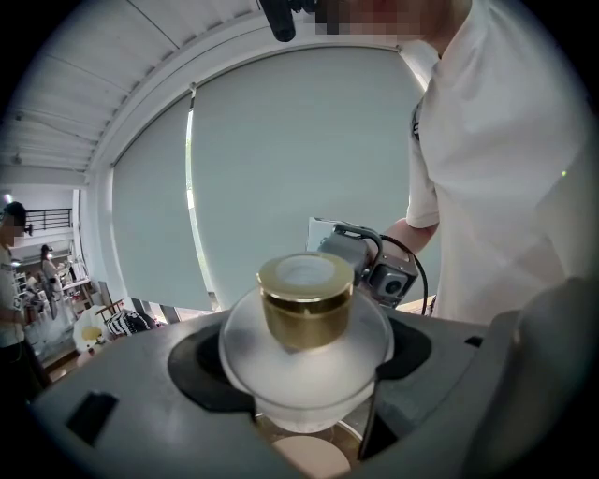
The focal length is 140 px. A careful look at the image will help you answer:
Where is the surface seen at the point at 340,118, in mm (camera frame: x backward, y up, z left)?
(-660, 697, -229)

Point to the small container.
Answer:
[308,313]

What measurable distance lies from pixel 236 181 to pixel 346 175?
0.625 metres

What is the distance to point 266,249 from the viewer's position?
30.69 inches

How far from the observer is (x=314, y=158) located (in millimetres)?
703

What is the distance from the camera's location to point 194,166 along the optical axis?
2.528 feet

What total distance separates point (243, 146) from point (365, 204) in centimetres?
78.1

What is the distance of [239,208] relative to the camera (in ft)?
2.530

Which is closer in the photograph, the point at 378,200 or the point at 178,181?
the point at 378,200

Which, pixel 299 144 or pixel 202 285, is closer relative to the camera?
pixel 299 144

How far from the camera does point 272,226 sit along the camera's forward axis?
76.3cm

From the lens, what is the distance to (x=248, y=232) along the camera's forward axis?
2.560 ft

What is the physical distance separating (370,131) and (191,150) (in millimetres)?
1182

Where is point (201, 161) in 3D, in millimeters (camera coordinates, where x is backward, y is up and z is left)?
(-763, 513, 662)

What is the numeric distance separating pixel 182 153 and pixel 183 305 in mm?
1164

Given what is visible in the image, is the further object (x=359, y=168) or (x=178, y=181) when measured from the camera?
(x=178, y=181)

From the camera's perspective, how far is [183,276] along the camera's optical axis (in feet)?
2.779

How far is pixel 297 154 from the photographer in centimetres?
70.9
